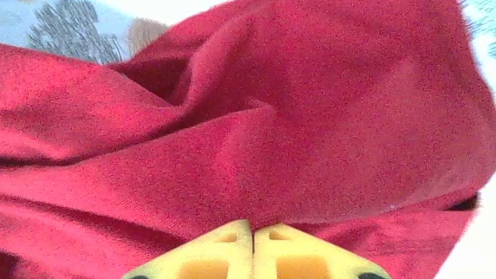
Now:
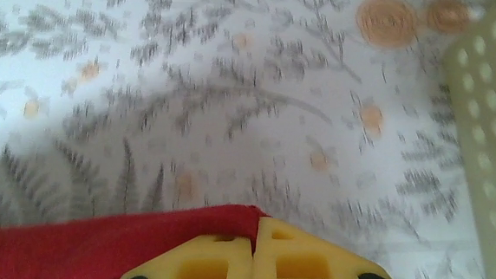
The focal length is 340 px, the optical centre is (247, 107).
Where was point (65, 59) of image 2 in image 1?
out of view
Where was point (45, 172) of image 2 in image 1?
out of view
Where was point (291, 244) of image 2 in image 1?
on the gripper
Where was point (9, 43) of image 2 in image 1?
out of view
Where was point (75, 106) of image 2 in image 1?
out of view
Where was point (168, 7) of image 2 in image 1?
out of view
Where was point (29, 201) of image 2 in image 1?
out of view
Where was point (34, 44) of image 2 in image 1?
out of view
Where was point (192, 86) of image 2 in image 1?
out of view
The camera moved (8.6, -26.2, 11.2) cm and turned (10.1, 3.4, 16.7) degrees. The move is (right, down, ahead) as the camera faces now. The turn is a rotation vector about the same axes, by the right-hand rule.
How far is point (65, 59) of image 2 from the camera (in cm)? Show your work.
Match in image 1: out of view, so can't triangulate
Depth by eye ≈ 21.6 cm
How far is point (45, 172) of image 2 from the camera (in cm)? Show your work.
Match in image 1: out of view, so can't triangulate
Depth by eye ≈ 19.6 cm
